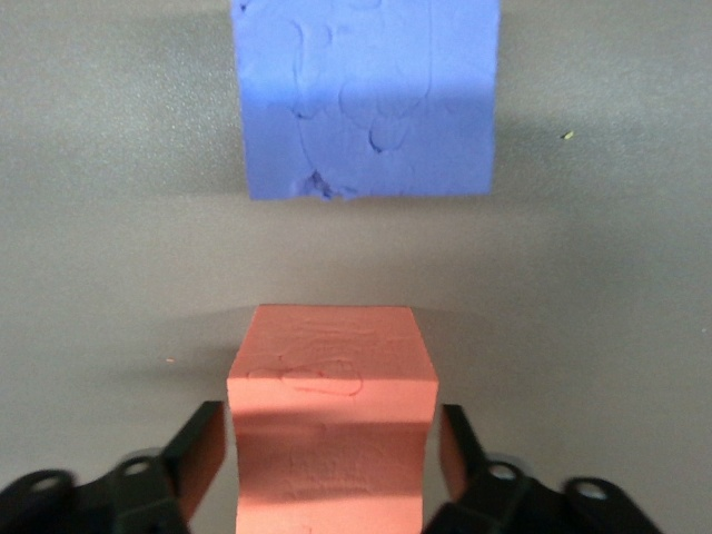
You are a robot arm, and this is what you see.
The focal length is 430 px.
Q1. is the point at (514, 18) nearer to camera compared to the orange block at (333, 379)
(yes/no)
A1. no

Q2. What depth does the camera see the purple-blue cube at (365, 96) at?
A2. 10.1 cm

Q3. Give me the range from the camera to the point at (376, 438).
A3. 13.0 cm

